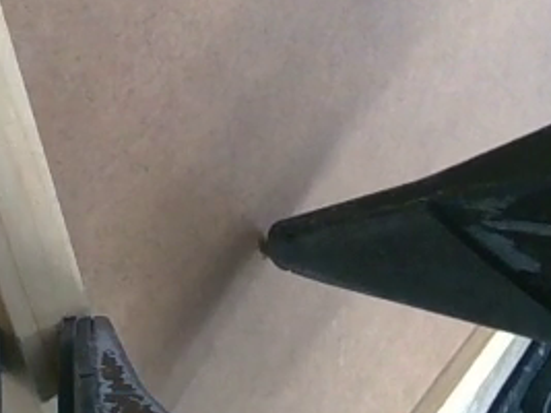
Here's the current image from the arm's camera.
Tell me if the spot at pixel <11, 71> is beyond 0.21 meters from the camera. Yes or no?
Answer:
no
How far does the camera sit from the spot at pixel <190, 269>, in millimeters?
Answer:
187 millimeters
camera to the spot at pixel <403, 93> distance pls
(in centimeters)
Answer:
24.9 centimeters
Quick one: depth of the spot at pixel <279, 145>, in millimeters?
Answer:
204 millimeters
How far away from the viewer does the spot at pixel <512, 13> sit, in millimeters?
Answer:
298 millimeters
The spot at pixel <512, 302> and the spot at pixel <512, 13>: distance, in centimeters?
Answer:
13.4 centimeters
